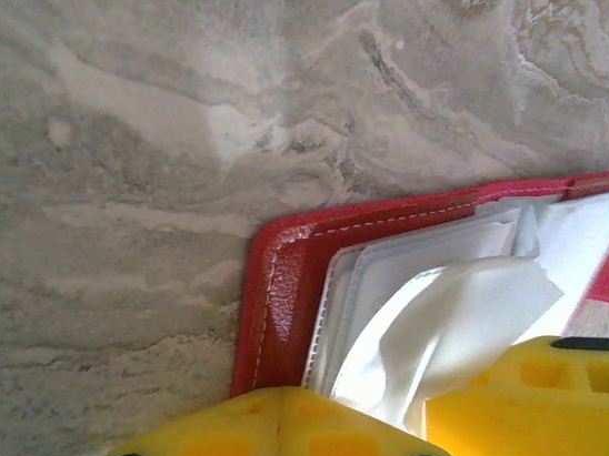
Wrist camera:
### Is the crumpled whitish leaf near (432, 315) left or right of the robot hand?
Right

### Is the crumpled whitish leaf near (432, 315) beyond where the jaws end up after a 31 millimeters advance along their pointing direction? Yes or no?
No

